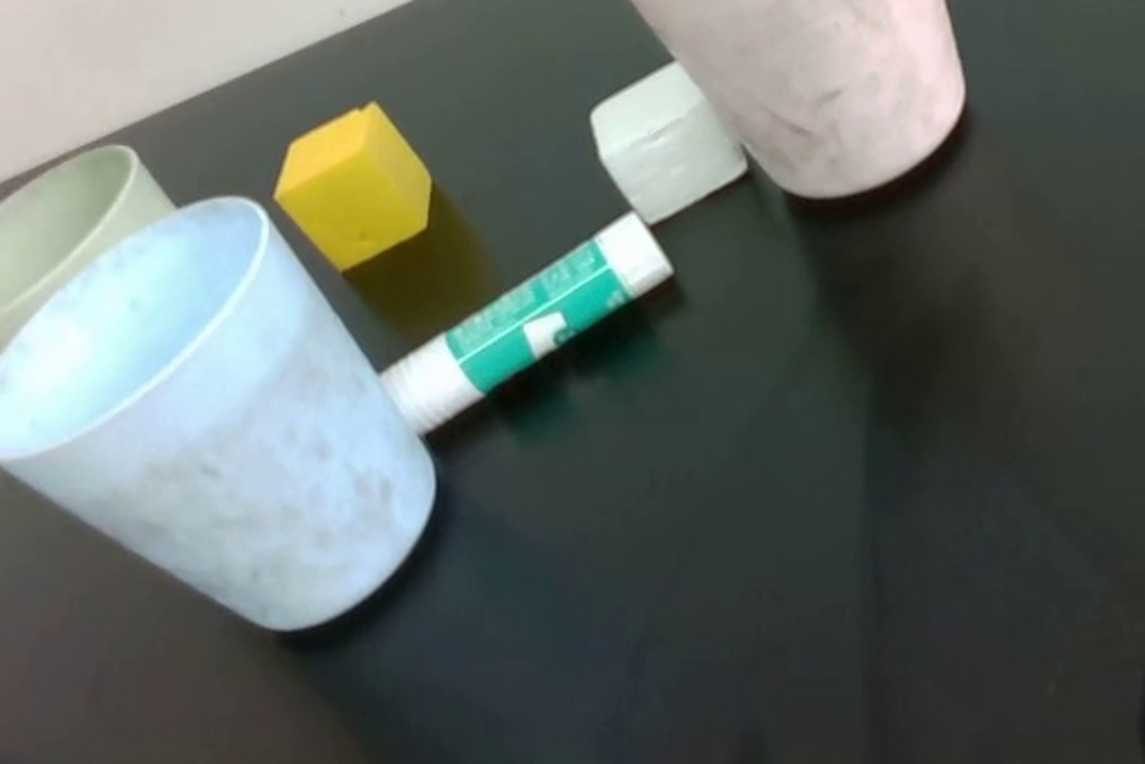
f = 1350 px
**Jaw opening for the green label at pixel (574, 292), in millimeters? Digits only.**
18

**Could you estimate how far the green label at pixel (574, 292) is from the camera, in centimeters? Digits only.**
33.5

